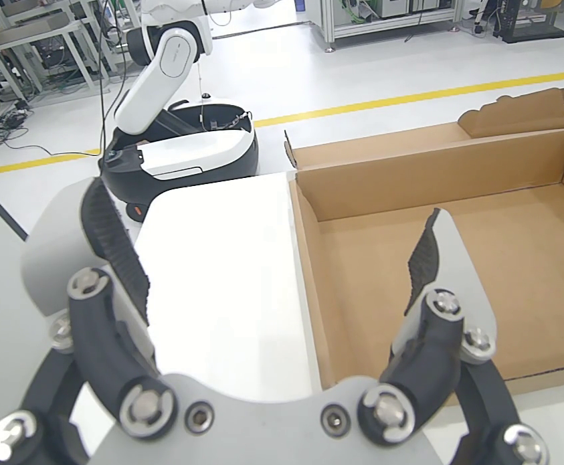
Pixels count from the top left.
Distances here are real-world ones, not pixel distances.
How distant is pixel (51,5) from pixel (50,116)? Answer: Roughly 1.18 meters
For pixel (405,125) and pixel (51,5), which is farther from the camera? Answer: Pixel (51,5)
distance from camera to pixel (482,14)? Answer: Roughly 2.51 meters
Between pixel (560,172) and pixel (405,125), how far is it? Answer: Roughly 1.55 meters
How far is pixel (277,374) to pixel (482,14)? Answer: Roughly 3.43 meters
Which one is deeper in the image, pixel (50,116) or pixel (277,374)? Answer: Pixel (50,116)
